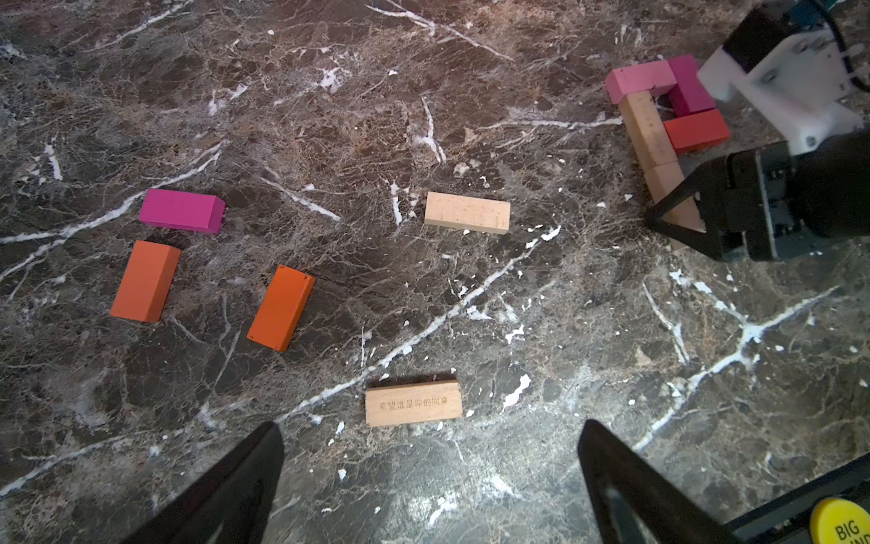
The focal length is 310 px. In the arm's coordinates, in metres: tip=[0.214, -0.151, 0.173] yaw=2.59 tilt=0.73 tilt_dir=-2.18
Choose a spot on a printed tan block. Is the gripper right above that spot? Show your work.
Printed tan block: pixel (413, 403)
Where the gripper would land: (418, 384)
Gap right in the image ≈ -0.004 m
Gap up in the image ≈ -0.013 m
Image right, in the arm's axes = (cos(yaw), sin(yaw)) = (cos(2.59), sin(2.59)) = (-0.852, 0.524)
Image up, in the arm's axes = (-sin(yaw), cos(yaw)) = (-0.524, -0.852)
Move = gap right · image right + gap up · image up = -0.004 · (-0.852, 0.524) + (-0.013) · (-0.524, -0.852) = (0.010, 0.009) m
New position = tip + move = (0.214, -0.151) + (0.010, 0.009) = (0.224, -0.142) m
Distance to move = √(0.010² + 0.009²) = 0.013 m
Lined up (within 0.02 m)? 0.013 < 0.02, so yes
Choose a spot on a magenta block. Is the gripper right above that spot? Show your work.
Magenta block: pixel (181, 210)
Where the gripper would land: (418, 384)
Gap right in the image ≈ -0.204 m
Gap up in the image ≈ 0.135 m
Image right, in the arm's axes = (cos(yaw), sin(yaw)) = (cos(2.59), sin(2.59)) = (-0.852, 0.524)
Image up, in the arm's axes = (-sin(yaw), cos(yaw)) = (-0.524, -0.852)
Move = gap right · image right + gap up · image up = -0.204 · (-0.852, 0.524) + 0.135 · (-0.524, -0.852) = (0.103, -0.222) m
New position = tip + move = (0.214, -0.151) + (0.103, -0.222) = (0.317, -0.373) m
Distance to move = √(0.103² + (-0.222)²) = 0.245 m
Lined up (within 0.02 m)? 0.245 ≥ 0.02, so no
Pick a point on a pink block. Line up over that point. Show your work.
Pink block: pixel (640, 80)
Where the gripper would land: (418, 384)
Gap right in the image ≈ 0.222 m
Gap up in the image ≈ 0.267 m
Image right, in the arm's axes = (cos(yaw), sin(yaw)) = (cos(2.59), sin(2.59)) = (-0.852, 0.524)
Image up, in the arm's axes = (-sin(yaw), cos(yaw)) = (-0.524, -0.852)
Move = gap right · image right + gap up · image up = 0.222 · (-0.852, 0.524) + 0.267 · (-0.524, -0.852) = (-0.329, -0.111) m
New position = tip + move = (0.214, -0.151) + (-0.329, -0.111) = (-0.115, -0.262) m
Distance to move = √((-0.329)² + (-0.111)²) = 0.347 m
Lined up before the move (within 0.02 m)? 0.347 ≥ 0.02, so no
